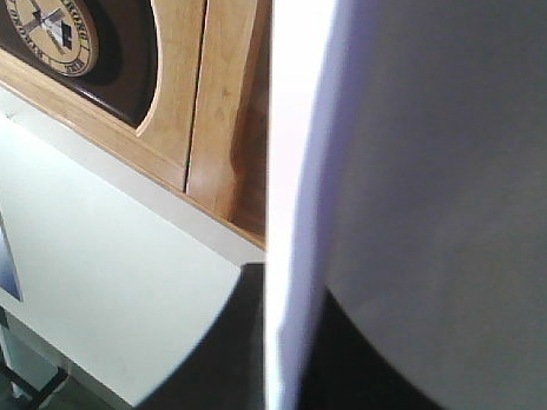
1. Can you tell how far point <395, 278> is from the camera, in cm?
41.1 centimeters
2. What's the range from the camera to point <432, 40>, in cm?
33.0 centimeters
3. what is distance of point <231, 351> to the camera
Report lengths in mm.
84 millimeters
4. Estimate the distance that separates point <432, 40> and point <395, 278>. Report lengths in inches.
6.6 inches
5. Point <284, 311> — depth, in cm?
10.7 centimeters
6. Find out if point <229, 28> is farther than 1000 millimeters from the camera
no
